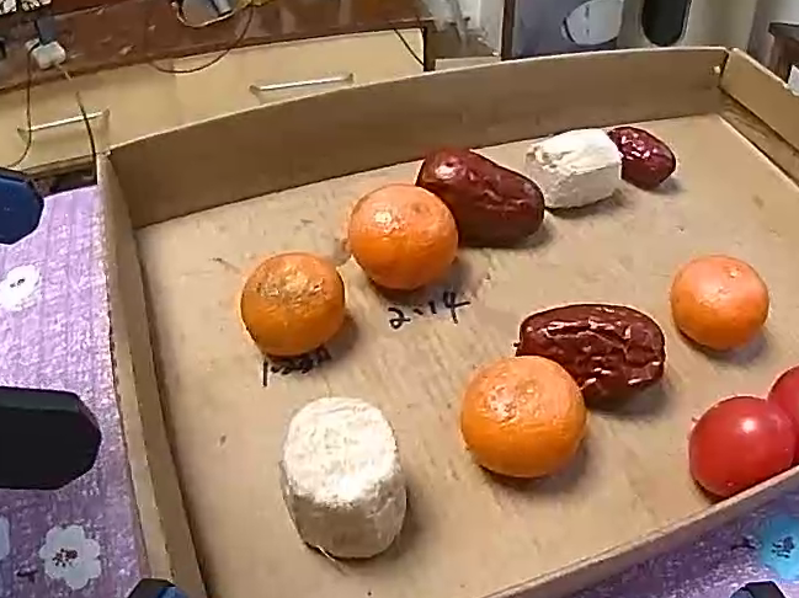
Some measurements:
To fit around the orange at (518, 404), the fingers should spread 0.033 m.
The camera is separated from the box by 0.318 m.
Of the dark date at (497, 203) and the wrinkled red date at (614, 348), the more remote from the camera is the dark date.
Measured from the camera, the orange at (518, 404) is 0.197 m away.
